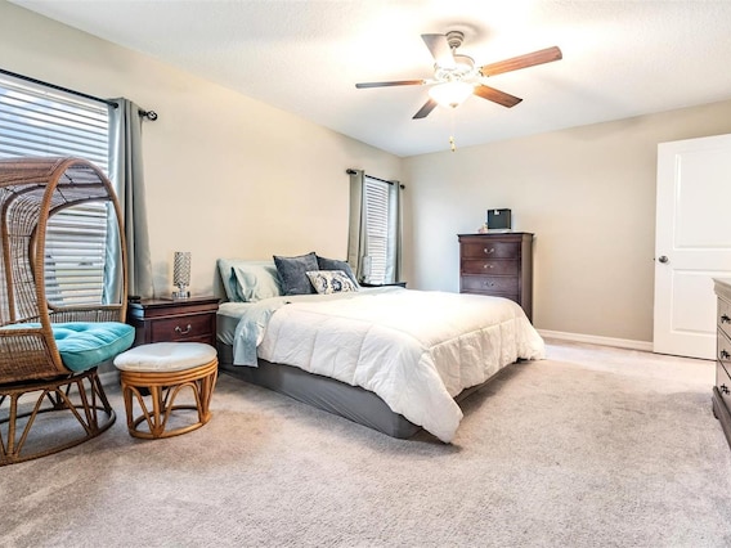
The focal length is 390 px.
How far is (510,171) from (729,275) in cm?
252

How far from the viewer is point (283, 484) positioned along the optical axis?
1727mm

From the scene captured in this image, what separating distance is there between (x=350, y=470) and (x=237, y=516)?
53 cm

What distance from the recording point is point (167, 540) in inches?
54.5

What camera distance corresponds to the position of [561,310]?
4746 mm

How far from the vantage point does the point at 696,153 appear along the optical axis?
367 cm

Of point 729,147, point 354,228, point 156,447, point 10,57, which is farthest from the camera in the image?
point 354,228

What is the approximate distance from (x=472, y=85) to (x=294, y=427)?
8.44 feet

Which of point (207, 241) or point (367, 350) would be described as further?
point (207, 241)

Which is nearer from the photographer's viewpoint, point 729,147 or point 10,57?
point 10,57

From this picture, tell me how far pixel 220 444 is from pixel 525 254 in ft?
12.7

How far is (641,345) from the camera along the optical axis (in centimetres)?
420

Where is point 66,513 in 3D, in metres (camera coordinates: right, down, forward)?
(-1.13, 0.91, 1.53)

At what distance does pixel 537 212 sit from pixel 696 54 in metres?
2.21

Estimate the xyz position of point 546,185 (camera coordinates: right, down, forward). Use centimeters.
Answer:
(223, -109, 481)

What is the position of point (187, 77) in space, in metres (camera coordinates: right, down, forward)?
(-1.55, -1.71, 3.48)

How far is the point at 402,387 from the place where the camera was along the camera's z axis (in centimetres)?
205

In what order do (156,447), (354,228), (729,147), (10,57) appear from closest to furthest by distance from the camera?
1. (156,447)
2. (10,57)
3. (729,147)
4. (354,228)

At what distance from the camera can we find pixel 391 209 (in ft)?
19.1

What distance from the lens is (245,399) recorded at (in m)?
2.75

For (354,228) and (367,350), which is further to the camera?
(354,228)

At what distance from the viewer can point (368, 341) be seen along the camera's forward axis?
89.1 inches

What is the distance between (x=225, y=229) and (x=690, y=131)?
15.6 feet
